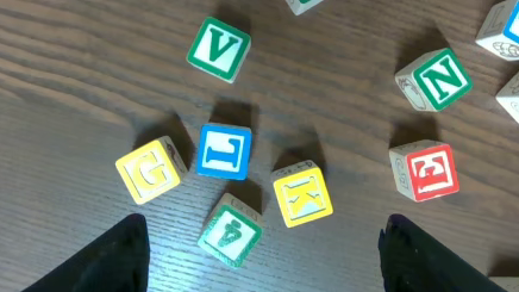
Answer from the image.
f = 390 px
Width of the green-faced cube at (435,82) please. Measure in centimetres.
About 3.8 cm across.
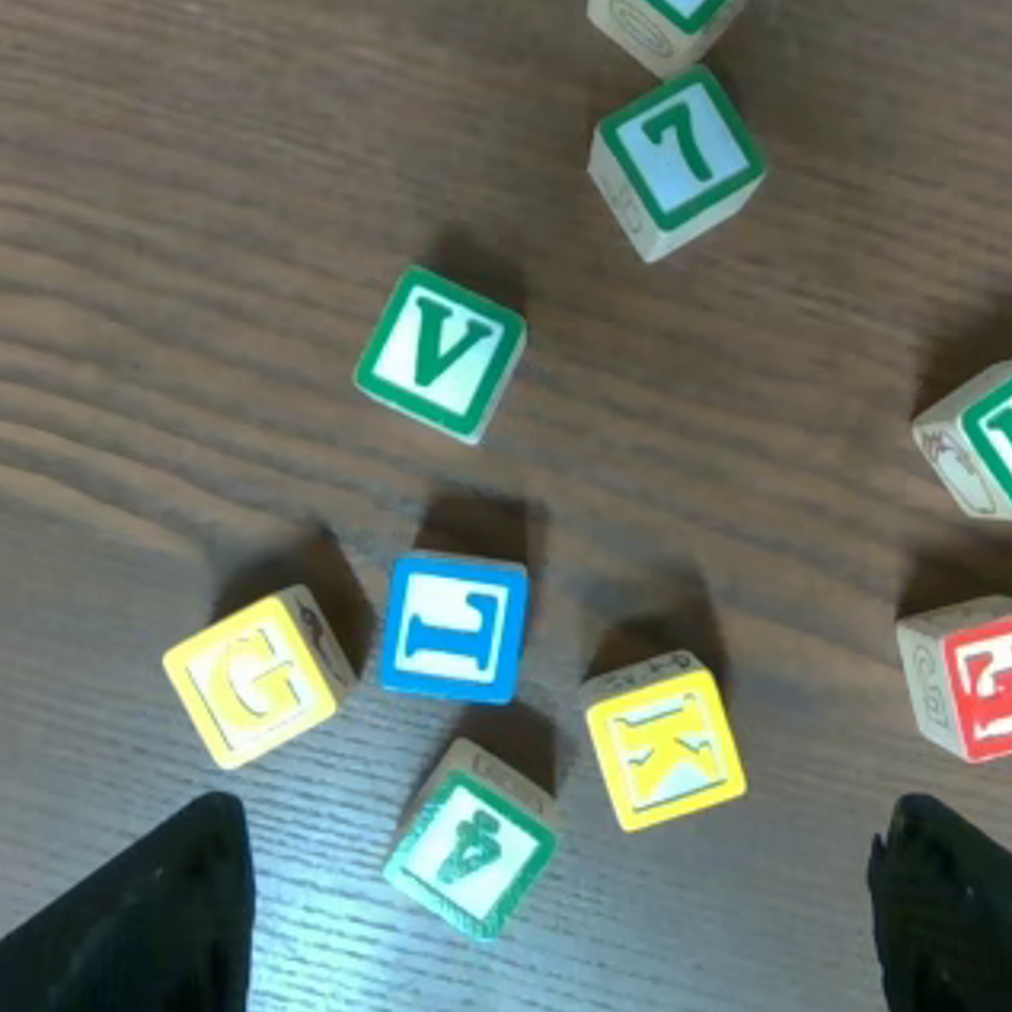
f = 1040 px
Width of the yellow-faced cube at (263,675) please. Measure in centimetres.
About 3.6 cm across.
